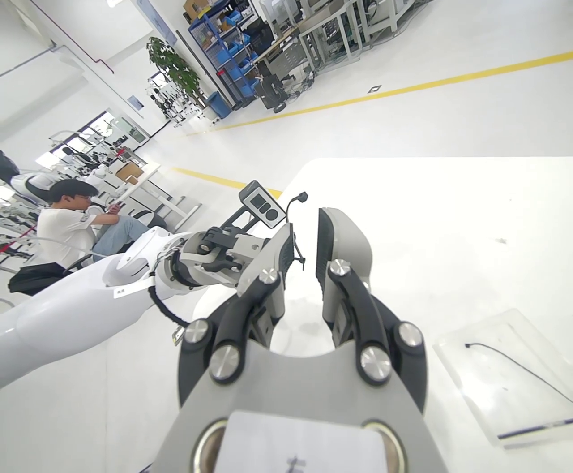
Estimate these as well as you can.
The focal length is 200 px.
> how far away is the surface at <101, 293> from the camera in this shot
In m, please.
0.23 m
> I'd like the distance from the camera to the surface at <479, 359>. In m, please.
0.24 m
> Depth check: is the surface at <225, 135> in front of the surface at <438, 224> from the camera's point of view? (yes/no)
no
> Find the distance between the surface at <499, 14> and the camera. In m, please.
2.09 m
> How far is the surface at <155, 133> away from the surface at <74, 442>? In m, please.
6.55 m
